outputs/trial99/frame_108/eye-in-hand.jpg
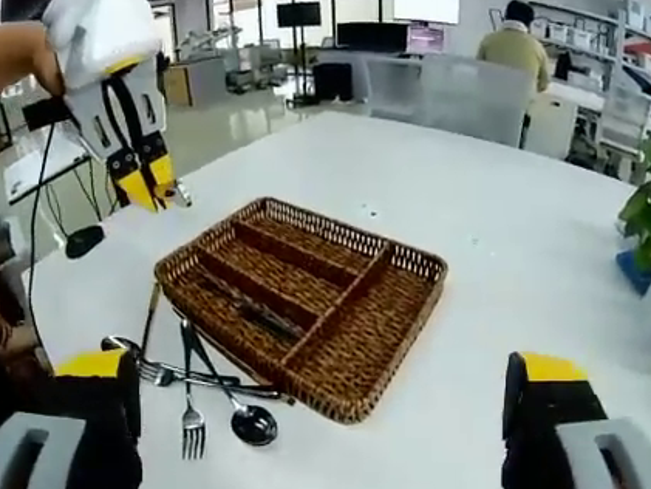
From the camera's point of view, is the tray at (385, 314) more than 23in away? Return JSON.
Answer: {"estimate": false}
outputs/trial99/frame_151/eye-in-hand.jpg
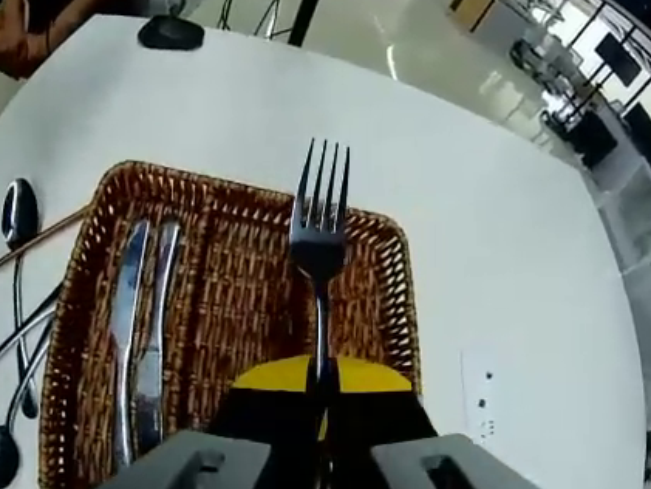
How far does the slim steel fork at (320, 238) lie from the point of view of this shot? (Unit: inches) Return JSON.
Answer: {"estimate_in": 5.5}
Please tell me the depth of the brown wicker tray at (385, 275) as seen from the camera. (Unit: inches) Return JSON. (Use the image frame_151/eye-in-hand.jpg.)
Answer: {"estimate_in": 11.5}
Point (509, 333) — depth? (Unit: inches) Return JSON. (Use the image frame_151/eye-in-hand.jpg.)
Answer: {"estimate_in": 13.3}
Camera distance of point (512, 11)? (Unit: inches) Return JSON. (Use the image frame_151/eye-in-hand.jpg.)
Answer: {"estimate_in": 125.1}
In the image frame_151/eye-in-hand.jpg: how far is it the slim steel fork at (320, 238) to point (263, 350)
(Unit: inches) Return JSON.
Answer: {"estimate_in": 5.3}
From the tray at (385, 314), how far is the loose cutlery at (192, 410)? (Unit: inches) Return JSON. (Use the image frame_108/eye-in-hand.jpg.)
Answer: {"estimate_in": 10.7}
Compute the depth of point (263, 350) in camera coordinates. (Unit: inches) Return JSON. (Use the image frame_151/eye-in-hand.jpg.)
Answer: {"estimate_in": 9.3}
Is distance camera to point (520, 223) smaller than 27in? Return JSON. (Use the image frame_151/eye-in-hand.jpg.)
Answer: {"estimate": true}
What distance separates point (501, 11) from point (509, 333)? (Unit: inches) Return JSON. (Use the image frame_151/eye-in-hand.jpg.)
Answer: {"estimate_in": 194.8}
